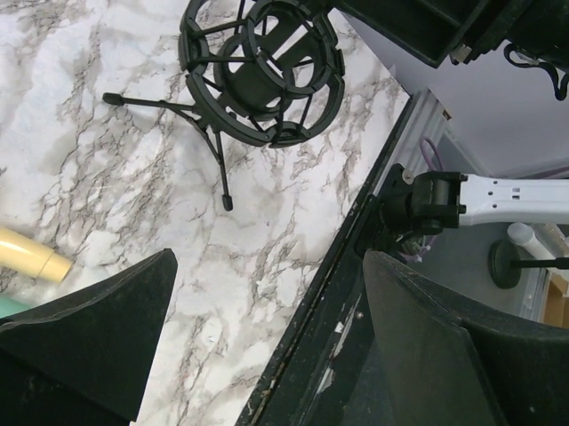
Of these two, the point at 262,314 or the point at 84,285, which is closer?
the point at 84,285

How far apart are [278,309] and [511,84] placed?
1.923 ft

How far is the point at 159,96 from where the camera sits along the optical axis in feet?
1.44

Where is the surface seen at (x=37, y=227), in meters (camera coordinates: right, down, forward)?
(-0.256, 0.011, 0.355)

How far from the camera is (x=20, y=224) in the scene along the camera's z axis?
348mm

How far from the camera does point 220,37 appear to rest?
19.48 inches

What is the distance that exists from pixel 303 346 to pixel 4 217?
1.274ft

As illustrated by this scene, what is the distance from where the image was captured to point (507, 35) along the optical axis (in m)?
0.21

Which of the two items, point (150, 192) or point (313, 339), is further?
point (313, 339)

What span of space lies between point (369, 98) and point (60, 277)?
21.84 inches

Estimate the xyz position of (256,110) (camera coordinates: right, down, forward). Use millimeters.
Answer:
(-17, -59, 192)

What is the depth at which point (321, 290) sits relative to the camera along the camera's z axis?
1.734ft

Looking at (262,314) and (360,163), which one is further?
(360,163)

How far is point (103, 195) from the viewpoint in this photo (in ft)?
1.28

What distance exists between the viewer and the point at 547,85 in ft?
2.00

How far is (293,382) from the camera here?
481mm

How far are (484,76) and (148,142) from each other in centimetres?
60.8
